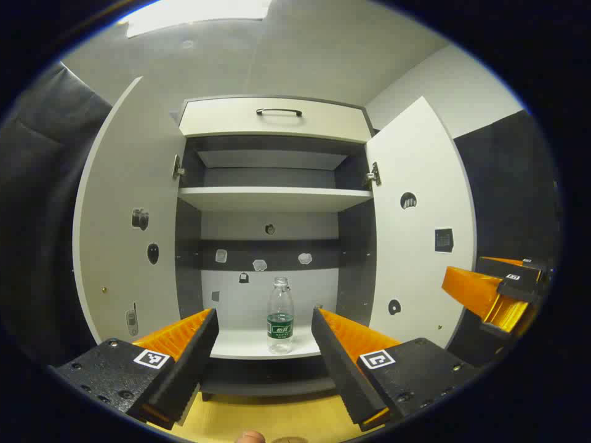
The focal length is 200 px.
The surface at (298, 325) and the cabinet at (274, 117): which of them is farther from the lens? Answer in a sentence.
Comparing the surface at (298, 325) with the cabinet at (274, 117), the object at greater depth is the surface at (298, 325).
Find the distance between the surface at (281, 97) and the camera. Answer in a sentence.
From where the picture was taken, the surface at (281, 97) is about 0.427 metres away.
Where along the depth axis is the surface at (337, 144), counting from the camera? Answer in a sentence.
Looking through the camera, the surface at (337, 144) is about 0.496 metres away.
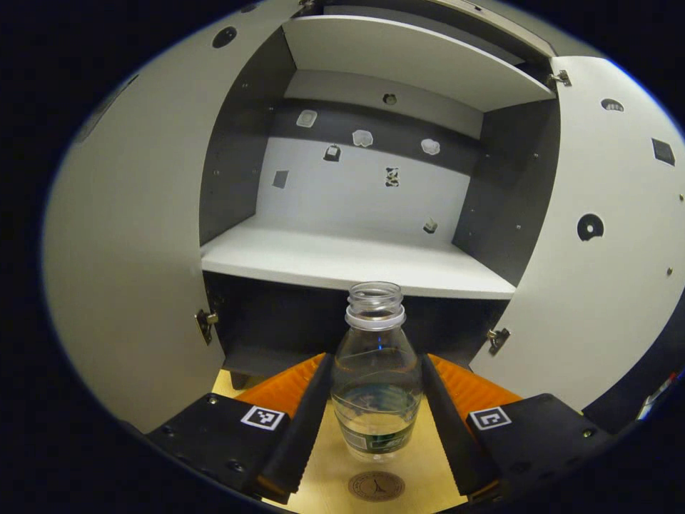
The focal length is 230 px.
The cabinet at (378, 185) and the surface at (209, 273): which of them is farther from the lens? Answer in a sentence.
Comparing the cabinet at (378, 185) with the surface at (209, 273), the object at greater depth is the cabinet at (378, 185).
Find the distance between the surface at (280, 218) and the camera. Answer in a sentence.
From where the picture was taken, the surface at (280, 218) is about 0.484 metres away.
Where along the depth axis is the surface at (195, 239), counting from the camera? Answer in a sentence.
Looking through the camera, the surface at (195, 239) is about 0.213 metres away.
